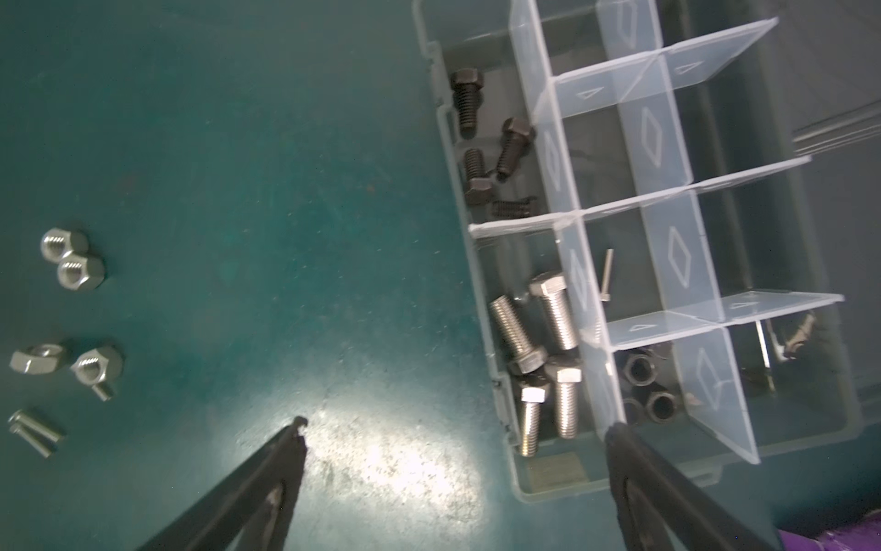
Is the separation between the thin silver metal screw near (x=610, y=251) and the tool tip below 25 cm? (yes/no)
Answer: Yes
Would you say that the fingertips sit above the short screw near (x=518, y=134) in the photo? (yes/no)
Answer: No
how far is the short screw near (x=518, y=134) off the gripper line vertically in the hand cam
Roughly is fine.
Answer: 7 cm up
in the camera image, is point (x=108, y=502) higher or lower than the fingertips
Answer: Lower
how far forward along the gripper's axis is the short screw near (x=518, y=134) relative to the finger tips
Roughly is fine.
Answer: About 17 cm
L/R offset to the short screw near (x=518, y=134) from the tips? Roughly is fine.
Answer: 5 cm to the right
